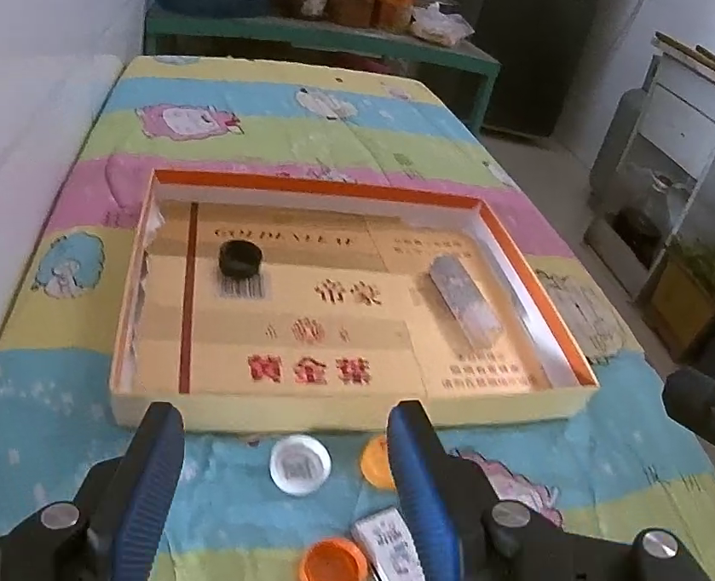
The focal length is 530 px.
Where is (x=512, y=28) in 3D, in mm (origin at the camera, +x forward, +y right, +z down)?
(1953, 688, -1091)

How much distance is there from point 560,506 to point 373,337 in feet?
0.538

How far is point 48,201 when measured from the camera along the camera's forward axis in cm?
37.7

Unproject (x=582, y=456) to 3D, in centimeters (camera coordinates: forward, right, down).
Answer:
(31.3, 15.2, 10.9)

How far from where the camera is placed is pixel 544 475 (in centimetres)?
29.5

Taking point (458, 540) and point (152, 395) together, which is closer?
point (458, 540)

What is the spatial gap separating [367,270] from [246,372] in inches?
5.42

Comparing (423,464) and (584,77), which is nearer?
(423,464)

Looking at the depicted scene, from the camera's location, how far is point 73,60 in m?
0.410

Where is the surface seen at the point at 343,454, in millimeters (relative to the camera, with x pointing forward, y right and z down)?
(276, -6, 89)

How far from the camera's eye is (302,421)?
0.270 meters

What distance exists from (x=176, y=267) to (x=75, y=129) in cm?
23.3

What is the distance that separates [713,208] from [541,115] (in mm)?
1212

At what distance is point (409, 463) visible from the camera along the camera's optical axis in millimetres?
100

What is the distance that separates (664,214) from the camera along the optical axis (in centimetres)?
145.5

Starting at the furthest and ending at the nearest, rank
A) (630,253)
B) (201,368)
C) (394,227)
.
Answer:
(630,253) → (394,227) → (201,368)

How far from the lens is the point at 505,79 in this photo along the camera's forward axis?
83.25 inches

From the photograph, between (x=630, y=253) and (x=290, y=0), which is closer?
(x=290, y=0)

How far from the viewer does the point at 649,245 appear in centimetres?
148.8

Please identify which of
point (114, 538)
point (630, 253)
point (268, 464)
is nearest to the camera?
point (114, 538)

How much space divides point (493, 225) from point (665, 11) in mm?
2077

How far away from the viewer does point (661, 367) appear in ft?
4.148

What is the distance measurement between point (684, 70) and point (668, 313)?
69.2cm
